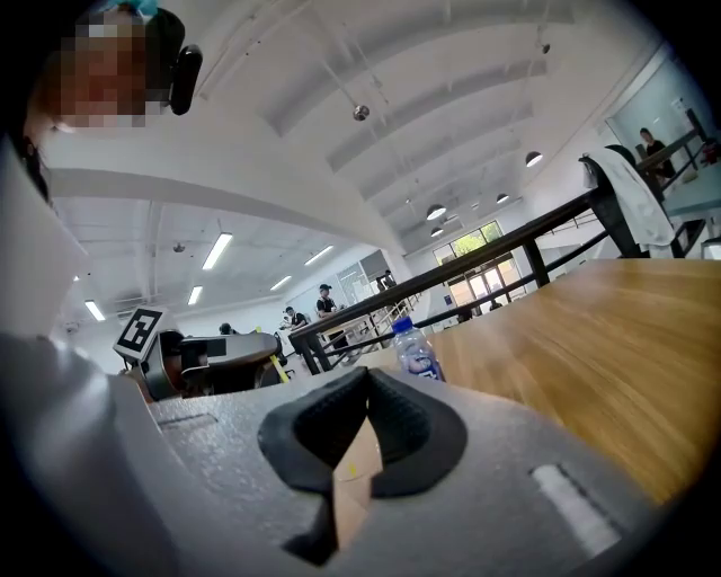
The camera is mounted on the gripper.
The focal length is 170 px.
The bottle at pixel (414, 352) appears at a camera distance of 0.279 metres.
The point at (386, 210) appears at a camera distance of 5.480 metres.
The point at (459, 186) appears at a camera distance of 5.188 metres.
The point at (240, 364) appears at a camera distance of 0.137 metres.
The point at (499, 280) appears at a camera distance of 5.551 metres.
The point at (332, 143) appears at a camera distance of 2.668 metres.
